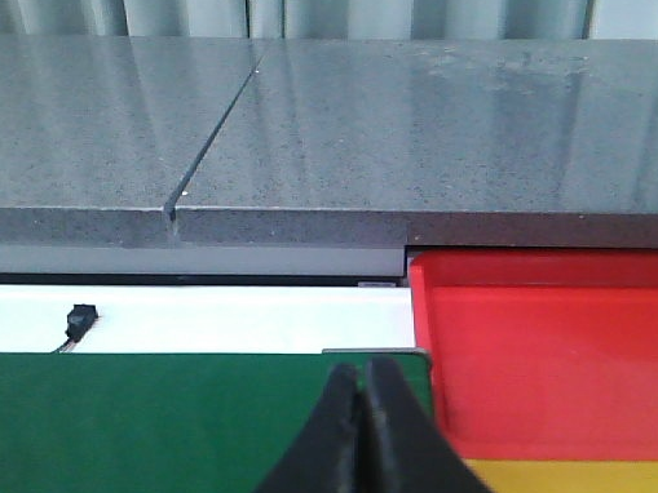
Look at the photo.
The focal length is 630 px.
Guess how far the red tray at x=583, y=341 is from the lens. 558 millimeters
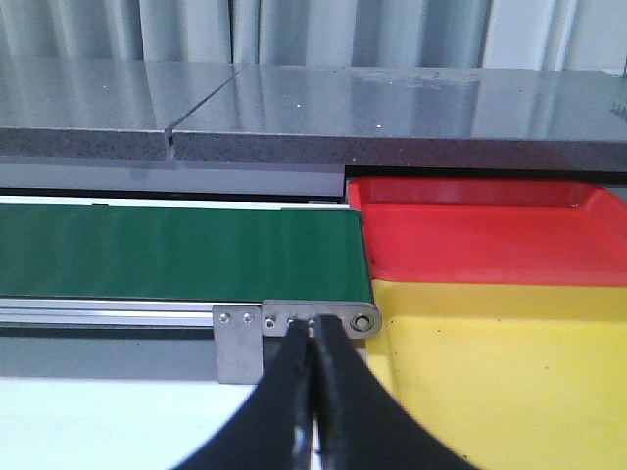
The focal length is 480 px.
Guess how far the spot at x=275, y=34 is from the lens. 1181 millimeters
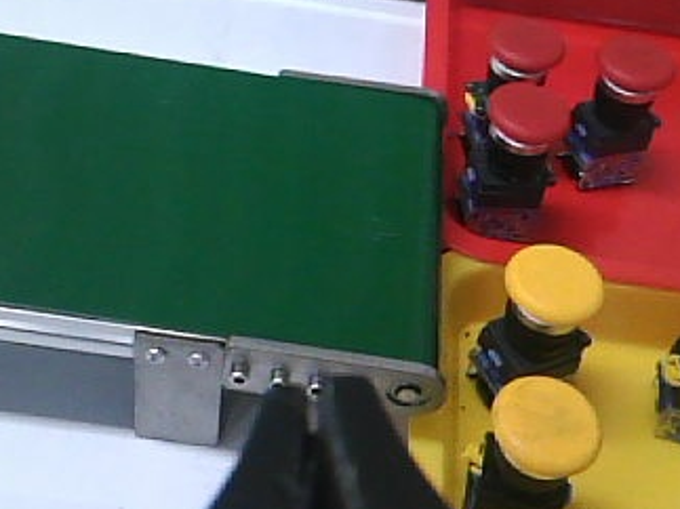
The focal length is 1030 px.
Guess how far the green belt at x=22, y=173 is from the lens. 411 millimeters
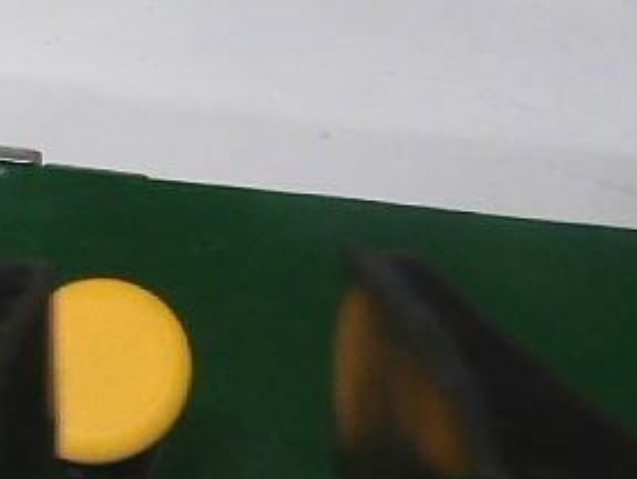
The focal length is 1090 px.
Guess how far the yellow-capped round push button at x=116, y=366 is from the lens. 245 millimeters
